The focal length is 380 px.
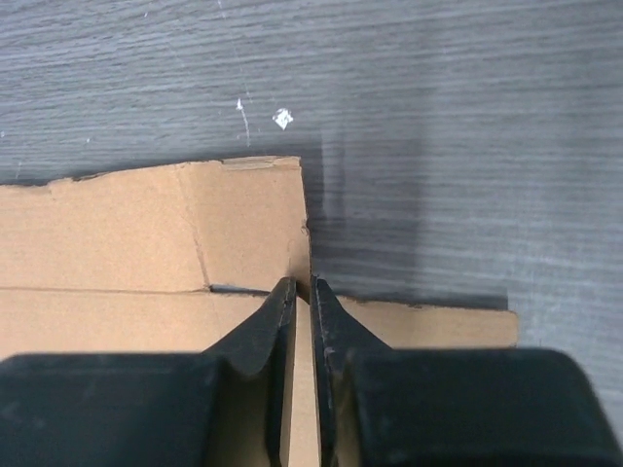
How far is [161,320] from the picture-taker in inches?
7.42

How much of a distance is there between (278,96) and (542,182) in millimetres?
97

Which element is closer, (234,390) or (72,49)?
(234,390)

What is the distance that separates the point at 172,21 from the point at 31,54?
0.266ft

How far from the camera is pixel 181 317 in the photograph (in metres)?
0.184

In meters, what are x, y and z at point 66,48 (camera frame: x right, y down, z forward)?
(-0.109, -0.087, 0.172)

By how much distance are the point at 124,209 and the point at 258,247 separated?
69 mm

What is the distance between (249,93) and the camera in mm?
149

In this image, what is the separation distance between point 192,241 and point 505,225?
0.413 feet

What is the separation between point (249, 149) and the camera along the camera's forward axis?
154mm

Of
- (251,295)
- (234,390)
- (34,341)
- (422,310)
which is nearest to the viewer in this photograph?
(234,390)

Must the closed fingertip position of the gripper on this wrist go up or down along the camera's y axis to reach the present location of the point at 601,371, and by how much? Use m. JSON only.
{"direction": "down", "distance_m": 0.028}

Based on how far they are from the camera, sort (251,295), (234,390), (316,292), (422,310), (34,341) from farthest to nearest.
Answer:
(34,341), (251,295), (422,310), (316,292), (234,390)

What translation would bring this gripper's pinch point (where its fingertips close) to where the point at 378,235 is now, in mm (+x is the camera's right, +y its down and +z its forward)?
(29, -19, -4)

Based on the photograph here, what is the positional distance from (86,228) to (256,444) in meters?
0.164

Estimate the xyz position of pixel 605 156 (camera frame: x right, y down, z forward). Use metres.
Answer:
(0.092, -0.025, 0.117)

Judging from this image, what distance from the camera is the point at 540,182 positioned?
0.406 ft

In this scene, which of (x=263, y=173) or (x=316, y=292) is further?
(x=263, y=173)

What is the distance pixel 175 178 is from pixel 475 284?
128 mm

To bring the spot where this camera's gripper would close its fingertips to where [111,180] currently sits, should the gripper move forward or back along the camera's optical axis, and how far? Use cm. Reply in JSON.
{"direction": "forward", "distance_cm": 2.6}

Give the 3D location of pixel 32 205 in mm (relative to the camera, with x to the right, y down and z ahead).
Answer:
(-140, -17, 194)

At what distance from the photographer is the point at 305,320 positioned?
0.538 feet

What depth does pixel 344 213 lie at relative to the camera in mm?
147

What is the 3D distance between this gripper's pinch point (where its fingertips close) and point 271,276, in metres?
0.018

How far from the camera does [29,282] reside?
20.9cm

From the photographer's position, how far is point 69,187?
0.603ft

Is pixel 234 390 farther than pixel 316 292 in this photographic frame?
No
